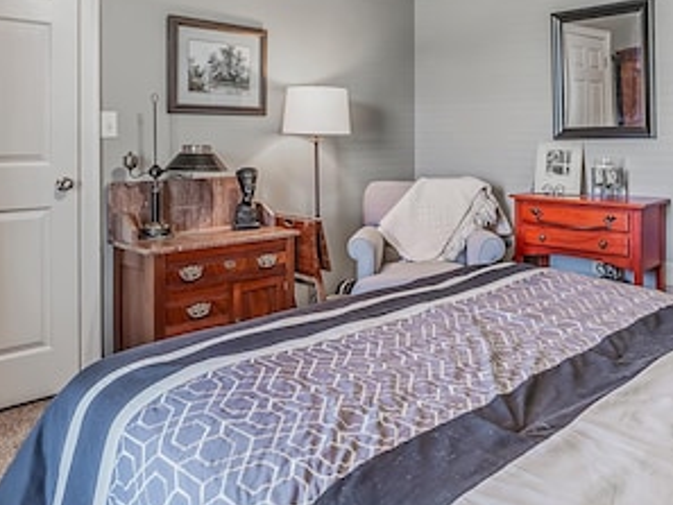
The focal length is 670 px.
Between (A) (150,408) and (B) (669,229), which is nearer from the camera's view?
(A) (150,408)

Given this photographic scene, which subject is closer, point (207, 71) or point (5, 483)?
point (5, 483)

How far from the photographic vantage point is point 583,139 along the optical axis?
362 centimetres

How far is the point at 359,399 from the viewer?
4.14 ft

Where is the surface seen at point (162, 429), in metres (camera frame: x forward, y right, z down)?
(1.21, -0.29, 0.29)

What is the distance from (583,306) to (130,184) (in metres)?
2.16

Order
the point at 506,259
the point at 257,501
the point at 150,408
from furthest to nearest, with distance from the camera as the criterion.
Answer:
1. the point at 506,259
2. the point at 150,408
3. the point at 257,501

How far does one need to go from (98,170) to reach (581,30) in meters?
2.62

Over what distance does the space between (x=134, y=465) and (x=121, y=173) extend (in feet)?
7.17

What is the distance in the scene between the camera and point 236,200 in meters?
3.52

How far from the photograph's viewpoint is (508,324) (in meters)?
1.72

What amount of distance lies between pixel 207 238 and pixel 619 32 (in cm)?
239

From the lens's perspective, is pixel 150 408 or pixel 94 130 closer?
pixel 150 408

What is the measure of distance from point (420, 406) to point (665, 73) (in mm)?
2802

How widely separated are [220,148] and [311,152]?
616 mm

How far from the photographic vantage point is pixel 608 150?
354 centimetres

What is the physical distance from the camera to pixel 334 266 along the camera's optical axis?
4.18m

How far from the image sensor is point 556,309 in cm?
182

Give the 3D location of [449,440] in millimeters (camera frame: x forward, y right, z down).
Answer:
(1103, 185, 293)

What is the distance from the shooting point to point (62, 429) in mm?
1418

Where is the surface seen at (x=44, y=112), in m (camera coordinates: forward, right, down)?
(2.91, -1.23, -0.61)

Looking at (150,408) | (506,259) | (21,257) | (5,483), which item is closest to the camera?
(150,408)

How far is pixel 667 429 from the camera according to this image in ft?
3.60
